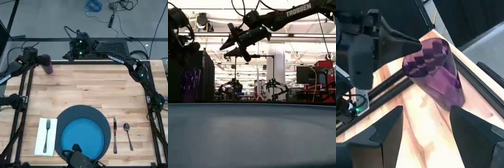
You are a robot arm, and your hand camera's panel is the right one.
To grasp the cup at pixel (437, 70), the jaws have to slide right.
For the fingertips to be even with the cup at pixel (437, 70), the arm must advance 139 mm.
